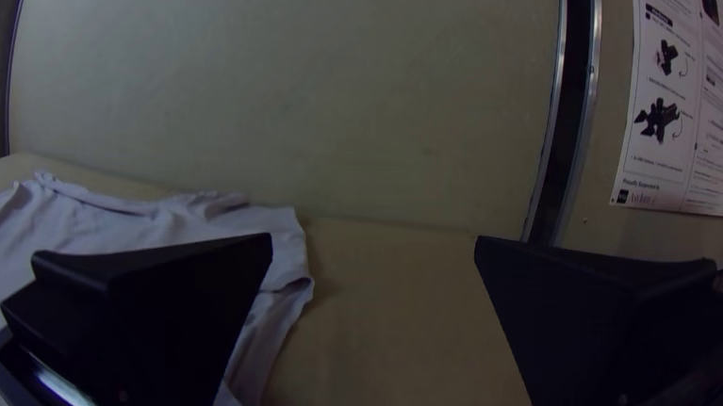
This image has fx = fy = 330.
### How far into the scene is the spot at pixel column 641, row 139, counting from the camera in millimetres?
526

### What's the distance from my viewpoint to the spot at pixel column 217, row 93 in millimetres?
526

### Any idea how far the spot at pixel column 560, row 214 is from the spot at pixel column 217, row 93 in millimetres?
719

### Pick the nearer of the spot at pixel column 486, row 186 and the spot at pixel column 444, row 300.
spot at pixel column 444, row 300

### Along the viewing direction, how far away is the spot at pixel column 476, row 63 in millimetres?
509

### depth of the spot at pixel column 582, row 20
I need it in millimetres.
464

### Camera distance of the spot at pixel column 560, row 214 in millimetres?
588

